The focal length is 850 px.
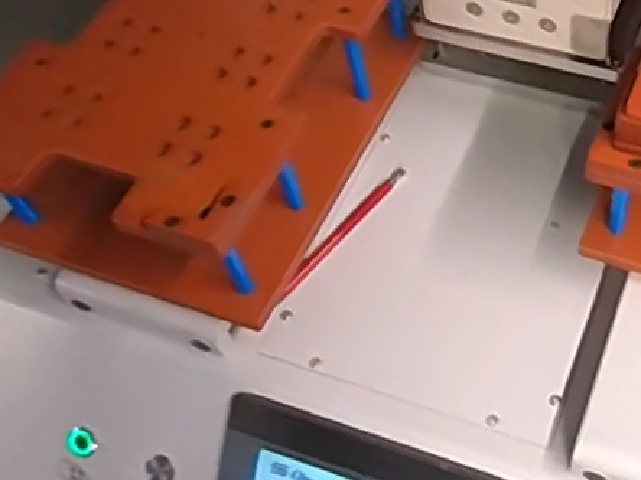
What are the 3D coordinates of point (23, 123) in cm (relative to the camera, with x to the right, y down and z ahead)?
(-16.5, -6.9, 54.0)

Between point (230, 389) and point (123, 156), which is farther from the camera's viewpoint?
point (230, 389)

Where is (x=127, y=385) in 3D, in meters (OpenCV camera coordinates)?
(-0.122, 0.095, 0.612)

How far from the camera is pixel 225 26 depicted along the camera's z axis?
55.6 cm

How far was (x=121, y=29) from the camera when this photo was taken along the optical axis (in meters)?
0.564

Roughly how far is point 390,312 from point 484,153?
0.473ft

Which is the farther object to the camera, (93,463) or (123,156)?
(93,463)

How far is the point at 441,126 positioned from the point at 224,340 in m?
0.224

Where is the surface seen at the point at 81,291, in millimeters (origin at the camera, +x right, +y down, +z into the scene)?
(-149, 33, 605)

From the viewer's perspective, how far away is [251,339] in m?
0.577

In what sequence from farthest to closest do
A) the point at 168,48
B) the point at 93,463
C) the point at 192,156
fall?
the point at 93,463
the point at 168,48
the point at 192,156

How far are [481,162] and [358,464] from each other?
232mm

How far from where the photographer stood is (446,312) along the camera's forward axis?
1.865 feet

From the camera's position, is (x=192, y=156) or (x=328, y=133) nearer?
(x=192, y=156)

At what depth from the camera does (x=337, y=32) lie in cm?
53.9

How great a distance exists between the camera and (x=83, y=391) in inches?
24.75

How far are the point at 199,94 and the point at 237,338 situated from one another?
158 millimetres

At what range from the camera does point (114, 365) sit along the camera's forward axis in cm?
61.4

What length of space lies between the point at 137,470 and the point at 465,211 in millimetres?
281

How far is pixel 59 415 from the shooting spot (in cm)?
64.2

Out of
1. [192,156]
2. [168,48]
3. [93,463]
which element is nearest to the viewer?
[192,156]

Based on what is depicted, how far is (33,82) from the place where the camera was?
0.549 meters

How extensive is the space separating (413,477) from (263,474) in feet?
0.323
